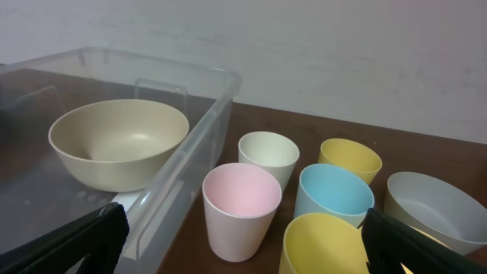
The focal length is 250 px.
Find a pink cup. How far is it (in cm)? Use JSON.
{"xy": [242, 193], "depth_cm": 28.3}
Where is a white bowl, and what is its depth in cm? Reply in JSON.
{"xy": [116, 138], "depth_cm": 37.7}
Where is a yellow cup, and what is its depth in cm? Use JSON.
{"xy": [344, 153], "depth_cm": 35.1}
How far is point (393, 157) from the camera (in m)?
0.487
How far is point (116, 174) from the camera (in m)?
0.269
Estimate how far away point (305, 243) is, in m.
0.226
